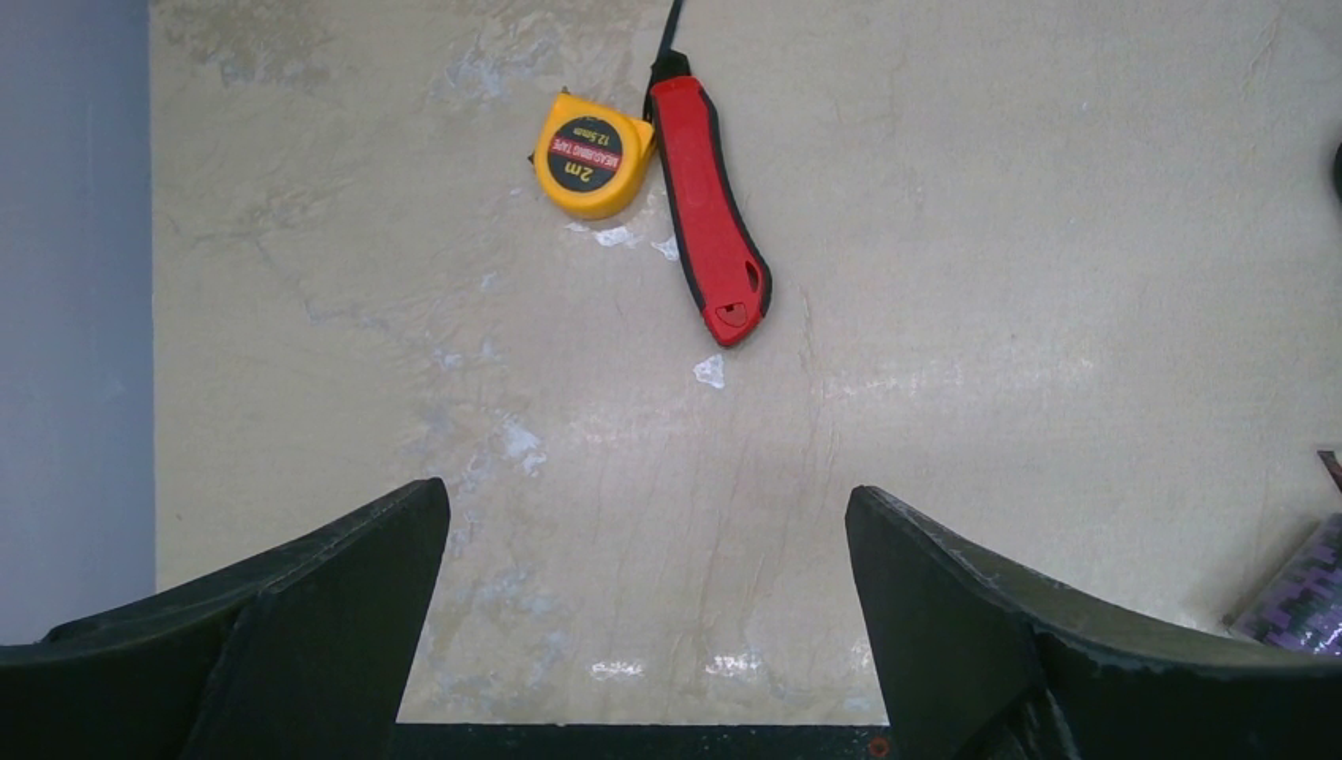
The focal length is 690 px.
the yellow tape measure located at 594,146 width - 2.3 in.
